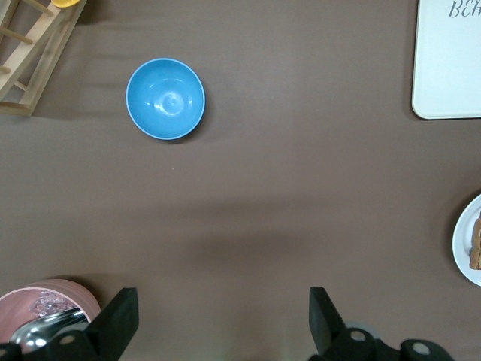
Question: The blue bowl near (164, 94) — how wide is it in reality? (Unit: centimetres)
Answer: approximately 13.2 cm

Question: How far does the pink bowl near (16, 304) lie from the point of view of this shot? (Unit: centimetres)
Answer: approximately 55.7 cm

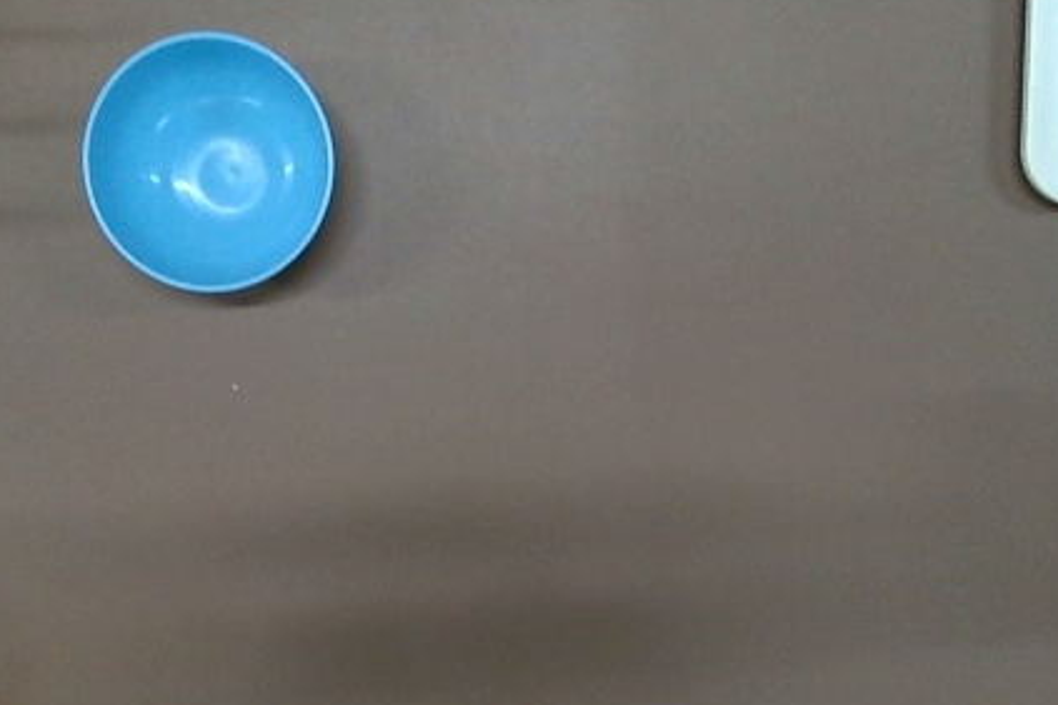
Question: How far does the blue bowl near (206, 151) lie from the point of view of this shot? (Unit: centimetres)
Answer: approximately 54.4 cm

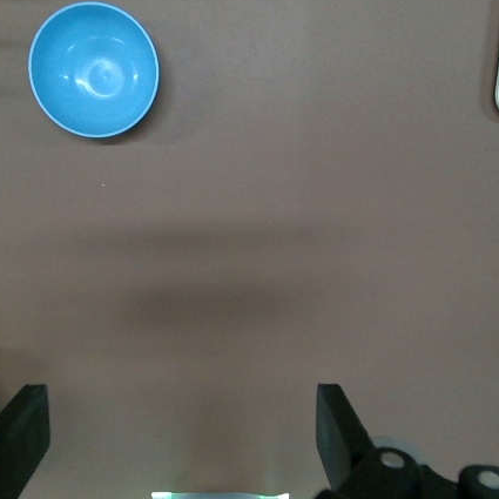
Question: How far does the blue bowl near (93, 55) lie from the point of view of this shot? (Unit: centimetres)
Answer: approximately 49.5 cm

